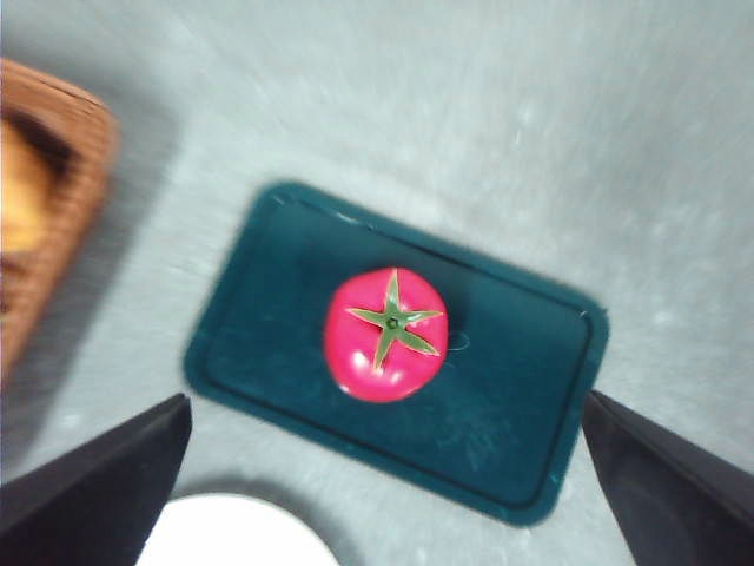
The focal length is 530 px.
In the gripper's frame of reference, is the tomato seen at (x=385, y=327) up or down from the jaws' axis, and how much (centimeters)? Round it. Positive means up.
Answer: -6
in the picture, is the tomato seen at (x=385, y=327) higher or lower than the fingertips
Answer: higher
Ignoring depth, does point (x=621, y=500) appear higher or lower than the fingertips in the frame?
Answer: lower
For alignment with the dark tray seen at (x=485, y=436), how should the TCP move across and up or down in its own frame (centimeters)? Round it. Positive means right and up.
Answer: 7, -15
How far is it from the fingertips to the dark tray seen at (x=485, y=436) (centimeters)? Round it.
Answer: 26
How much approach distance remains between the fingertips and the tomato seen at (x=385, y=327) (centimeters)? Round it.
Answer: 17
